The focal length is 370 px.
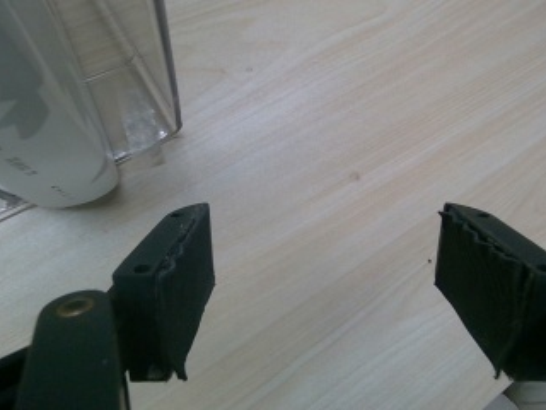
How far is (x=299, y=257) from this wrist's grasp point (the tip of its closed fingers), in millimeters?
85

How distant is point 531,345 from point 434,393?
0.515 feet

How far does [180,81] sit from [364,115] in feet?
0.345

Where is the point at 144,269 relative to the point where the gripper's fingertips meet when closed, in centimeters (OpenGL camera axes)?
(-3.9, -0.5, 4.1)

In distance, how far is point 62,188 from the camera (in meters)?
0.146

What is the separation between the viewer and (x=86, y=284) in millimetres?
175

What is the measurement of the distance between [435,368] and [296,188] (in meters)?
0.126

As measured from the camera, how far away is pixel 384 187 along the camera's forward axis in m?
0.211

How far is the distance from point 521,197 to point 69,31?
27.8cm

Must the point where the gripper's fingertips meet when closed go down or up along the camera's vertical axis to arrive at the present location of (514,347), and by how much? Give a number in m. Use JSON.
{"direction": "down", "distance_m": 0.020}

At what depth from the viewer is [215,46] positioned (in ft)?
0.674

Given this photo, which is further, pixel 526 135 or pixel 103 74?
pixel 526 135

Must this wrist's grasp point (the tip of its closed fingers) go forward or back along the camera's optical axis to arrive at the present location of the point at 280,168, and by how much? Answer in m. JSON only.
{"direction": "forward", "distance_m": 0.088}

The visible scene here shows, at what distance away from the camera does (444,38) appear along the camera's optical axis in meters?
0.236

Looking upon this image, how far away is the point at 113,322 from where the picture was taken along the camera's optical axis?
2.45 inches

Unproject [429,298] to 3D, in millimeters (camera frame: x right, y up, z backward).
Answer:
(89, -53, -206)

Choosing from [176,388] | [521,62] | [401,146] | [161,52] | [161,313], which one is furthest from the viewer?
[521,62]

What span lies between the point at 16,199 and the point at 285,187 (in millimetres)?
127

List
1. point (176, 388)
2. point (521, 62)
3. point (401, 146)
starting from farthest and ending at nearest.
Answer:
point (521, 62)
point (401, 146)
point (176, 388)

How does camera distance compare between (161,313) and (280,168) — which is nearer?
(161,313)

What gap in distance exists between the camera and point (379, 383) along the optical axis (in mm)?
193

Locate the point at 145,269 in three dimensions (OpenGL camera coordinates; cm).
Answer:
(-2.4, -1.2, -7.2)

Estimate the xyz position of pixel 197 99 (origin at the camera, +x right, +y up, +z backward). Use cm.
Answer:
(-4.0, 5.6, -19.9)

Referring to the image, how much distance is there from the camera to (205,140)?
0.196 m

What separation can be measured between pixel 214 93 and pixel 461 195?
15.8 cm

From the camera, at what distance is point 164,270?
72 mm

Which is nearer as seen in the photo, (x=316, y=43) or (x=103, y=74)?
(x=103, y=74)
